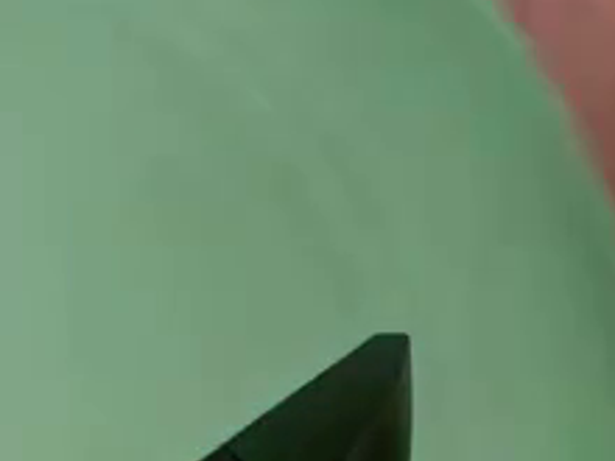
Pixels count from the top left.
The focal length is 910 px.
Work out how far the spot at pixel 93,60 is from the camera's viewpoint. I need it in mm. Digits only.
144
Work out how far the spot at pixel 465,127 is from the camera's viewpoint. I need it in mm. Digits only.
143
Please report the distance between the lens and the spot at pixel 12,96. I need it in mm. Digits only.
147
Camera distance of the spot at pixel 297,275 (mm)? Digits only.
151
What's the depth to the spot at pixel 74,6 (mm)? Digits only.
142
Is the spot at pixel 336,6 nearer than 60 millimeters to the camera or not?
No.
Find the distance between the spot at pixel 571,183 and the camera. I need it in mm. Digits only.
144
